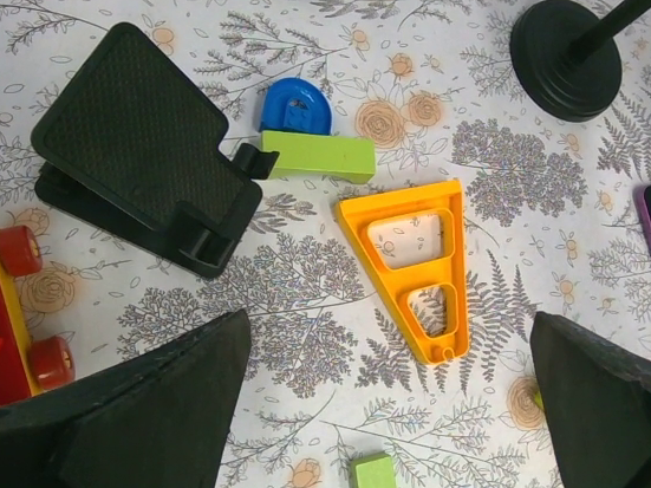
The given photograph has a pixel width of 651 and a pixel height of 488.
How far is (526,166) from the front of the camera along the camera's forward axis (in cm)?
40.6

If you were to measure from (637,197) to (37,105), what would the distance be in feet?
1.528

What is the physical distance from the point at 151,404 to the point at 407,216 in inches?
11.22

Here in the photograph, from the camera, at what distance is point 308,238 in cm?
35.2

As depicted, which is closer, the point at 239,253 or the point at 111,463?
the point at 111,463

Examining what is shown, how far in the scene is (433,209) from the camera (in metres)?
0.362

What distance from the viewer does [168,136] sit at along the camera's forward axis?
9.69 inches

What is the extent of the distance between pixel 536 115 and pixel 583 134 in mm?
50

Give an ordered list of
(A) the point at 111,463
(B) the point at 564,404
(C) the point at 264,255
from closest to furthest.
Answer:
(A) the point at 111,463 < (B) the point at 564,404 < (C) the point at 264,255

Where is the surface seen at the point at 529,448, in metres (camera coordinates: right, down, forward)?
(0.152, 0.153, 0.356)

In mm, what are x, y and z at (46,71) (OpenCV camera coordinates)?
(-167, -104, 336)

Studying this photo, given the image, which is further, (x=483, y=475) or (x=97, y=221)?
(x=483, y=475)

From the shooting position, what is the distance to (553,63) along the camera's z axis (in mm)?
413

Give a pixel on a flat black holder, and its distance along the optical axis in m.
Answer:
[141, 150], 0.238 m

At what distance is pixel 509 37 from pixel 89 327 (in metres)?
0.391

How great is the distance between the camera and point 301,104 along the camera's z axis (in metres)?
0.357

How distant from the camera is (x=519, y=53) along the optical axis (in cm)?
41.6

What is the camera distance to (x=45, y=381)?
28.0 centimetres
